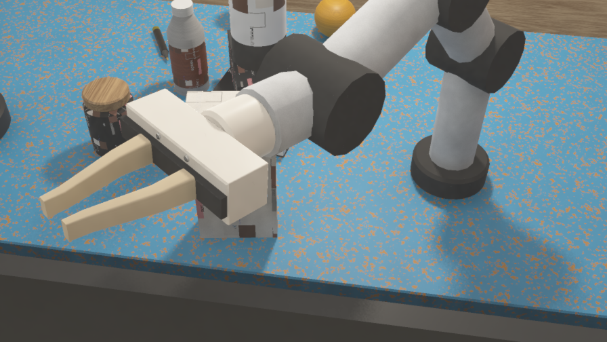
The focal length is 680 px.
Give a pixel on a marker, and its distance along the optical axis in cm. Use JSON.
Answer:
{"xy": [160, 41], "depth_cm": 110.8}

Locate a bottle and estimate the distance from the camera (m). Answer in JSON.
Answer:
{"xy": [187, 49], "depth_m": 0.964}

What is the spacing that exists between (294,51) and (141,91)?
534 mm

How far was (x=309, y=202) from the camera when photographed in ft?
2.826

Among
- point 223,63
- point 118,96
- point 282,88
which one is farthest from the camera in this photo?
point 223,63

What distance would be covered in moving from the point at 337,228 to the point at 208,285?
1.091 ft

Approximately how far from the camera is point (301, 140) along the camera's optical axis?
539 mm

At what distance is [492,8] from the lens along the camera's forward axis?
1.437 meters

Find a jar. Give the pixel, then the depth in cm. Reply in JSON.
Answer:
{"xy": [106, 112], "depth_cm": 86.1}

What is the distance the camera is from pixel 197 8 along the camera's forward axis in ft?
3.978

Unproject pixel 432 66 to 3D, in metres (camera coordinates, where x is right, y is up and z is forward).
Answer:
(0.208, 0.167, 1.087)

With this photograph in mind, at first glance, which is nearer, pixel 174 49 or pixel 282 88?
pixel 282 88

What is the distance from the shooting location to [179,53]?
3.184 feet

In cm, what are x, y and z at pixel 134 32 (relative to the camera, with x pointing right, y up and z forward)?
(-28.8, 23.5, 115.0)

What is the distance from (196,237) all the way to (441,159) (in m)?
0.320

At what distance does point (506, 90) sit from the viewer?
1042 millimetres

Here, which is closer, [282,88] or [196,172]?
[196,172]

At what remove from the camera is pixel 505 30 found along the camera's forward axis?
2.381 feet

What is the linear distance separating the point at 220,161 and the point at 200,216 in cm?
33.8

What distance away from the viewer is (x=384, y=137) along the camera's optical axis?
0.957 metres
